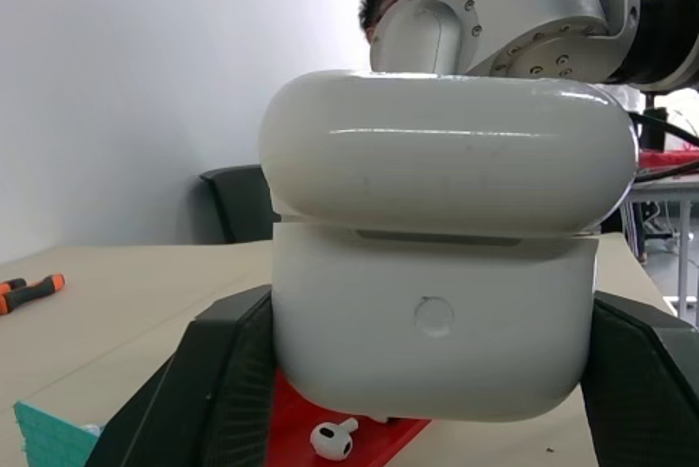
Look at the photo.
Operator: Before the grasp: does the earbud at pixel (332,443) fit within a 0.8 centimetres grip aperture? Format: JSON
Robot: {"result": false}
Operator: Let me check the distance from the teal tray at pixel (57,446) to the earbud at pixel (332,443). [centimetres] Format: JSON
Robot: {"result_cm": 14.2}
